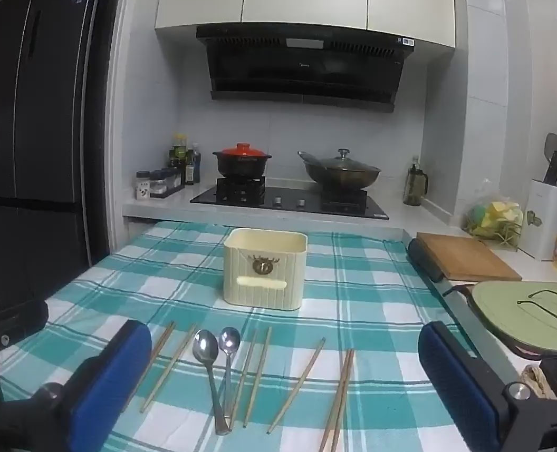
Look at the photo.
Can you see whether the point at (367, 85) or the point at (301, 443) is farther from the camera?
=> The point at (367, 85).
How far do you reckon the point at (186, 292) is from the point at (69, 190)?
=> Roughly 0.81 m.
i need the depth for the point at (186, 292)
=> Roughly 0.67 m.
